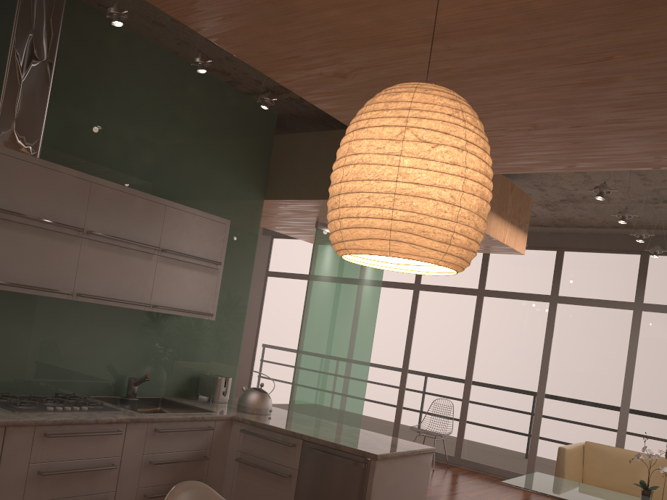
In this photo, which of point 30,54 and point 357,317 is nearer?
point 30,54

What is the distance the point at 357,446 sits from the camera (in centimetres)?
387

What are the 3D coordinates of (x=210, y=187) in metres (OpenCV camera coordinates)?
(-0.97, -0.49, 5.10)

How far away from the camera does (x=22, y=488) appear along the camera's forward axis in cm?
319

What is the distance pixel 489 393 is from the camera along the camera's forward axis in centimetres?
860

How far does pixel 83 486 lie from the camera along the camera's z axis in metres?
3.47

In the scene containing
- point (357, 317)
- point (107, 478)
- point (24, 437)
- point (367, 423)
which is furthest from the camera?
point (367, 423)

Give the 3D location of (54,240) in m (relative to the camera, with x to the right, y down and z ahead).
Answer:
(-1.59, -0.05, 3.65)

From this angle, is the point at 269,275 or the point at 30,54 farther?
the point at 269,275

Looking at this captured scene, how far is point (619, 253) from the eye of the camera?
26.3 ft

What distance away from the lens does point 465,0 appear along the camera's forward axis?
7.68ft

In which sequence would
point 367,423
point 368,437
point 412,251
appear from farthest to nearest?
1. point 367,423
2. point 368,437
3. point 412,251

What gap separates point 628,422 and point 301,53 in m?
6.56

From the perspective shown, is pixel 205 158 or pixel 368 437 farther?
pixel 205 158

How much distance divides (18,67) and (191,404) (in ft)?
7.97

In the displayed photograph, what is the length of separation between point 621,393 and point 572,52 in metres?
6.20

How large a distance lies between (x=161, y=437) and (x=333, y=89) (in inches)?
91.1

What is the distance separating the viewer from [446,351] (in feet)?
29.8

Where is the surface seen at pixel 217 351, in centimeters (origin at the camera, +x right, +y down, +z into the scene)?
(-95, 84, 521)

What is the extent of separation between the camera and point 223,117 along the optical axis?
5.19 m

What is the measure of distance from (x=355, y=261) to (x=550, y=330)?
717cm

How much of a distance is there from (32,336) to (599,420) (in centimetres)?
657

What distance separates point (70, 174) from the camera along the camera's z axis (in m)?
3.73
